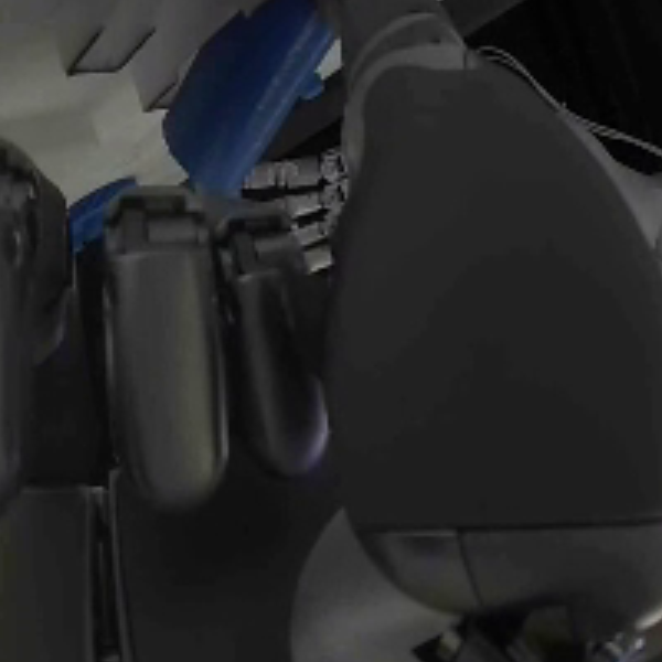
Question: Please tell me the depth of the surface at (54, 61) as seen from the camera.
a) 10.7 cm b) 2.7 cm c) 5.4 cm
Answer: a

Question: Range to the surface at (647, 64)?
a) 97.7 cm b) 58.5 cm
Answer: a

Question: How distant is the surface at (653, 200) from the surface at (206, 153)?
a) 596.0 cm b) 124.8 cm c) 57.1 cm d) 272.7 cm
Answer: c

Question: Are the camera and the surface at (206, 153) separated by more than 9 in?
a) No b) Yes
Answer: a

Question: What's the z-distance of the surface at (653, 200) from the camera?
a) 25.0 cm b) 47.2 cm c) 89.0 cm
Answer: b

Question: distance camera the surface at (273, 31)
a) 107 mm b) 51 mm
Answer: a

